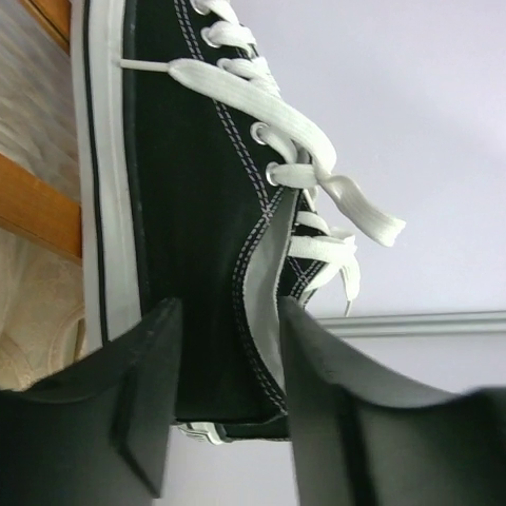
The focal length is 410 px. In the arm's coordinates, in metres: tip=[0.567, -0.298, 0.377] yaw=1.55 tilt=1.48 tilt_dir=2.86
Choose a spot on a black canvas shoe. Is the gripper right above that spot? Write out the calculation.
Black canvas shoe: pixel (200, 166)
Going straight down, the gripper lands at: (202, 309)
Offset right in the image ≈ -0.016 m
Offset up in the image ≈ 0.053 m
Image right, in the arm's axes = (cos(yaw), sin(yaw)) = (cos(1.55), sin(1.55)) = (0.021, 1.000)
Image up, in the arm's axes = (-sin(yaw), cos(yaw)) = (-1.000, 0.021)
Move = offset right × image right + offset up × image up = -0.016 × (0.021, 1.000) + 0.053 × (-1.000, 0.021) = (-0.053, -0.015) m
Target = tip + move = (0.567, -0.298) + (-0.053, -0.015) = (0.514, -0.313) m
Length of the move = √((-0.053)² + (-0.015)²) = 0.055 m
Lined up (within 0.02 m)? 0.055 ≥ 0.02, so no
